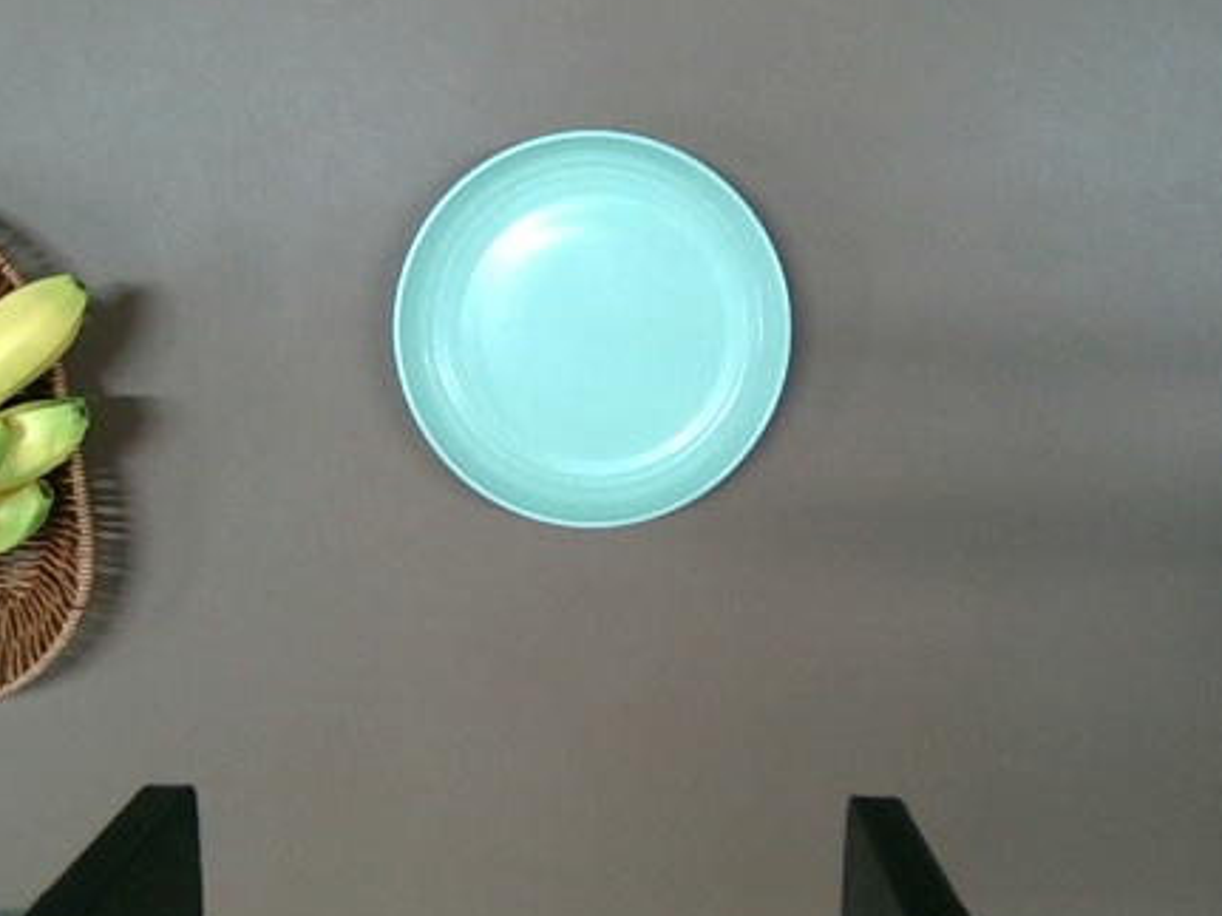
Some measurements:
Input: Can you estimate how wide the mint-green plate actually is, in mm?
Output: ~198 millimeters
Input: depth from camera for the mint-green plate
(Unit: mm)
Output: ~567 millimeters
